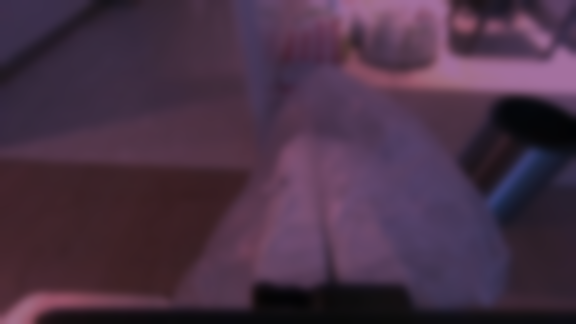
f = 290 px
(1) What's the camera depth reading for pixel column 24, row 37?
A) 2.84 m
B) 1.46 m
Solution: B)
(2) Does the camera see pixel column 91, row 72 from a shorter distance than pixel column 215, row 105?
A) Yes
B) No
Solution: B)
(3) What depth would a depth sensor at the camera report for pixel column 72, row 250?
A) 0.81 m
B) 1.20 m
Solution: A)
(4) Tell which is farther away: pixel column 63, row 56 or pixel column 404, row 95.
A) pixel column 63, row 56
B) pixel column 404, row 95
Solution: A)
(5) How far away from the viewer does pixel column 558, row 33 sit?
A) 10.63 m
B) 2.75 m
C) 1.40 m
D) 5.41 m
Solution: C)
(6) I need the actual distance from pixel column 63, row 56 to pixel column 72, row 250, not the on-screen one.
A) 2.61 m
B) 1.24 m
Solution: B)
